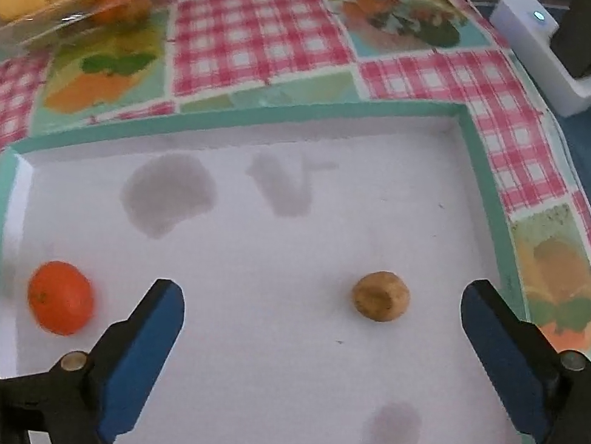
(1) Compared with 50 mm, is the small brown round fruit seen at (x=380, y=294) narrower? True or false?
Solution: true
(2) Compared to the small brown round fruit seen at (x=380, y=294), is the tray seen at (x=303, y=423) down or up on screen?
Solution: down
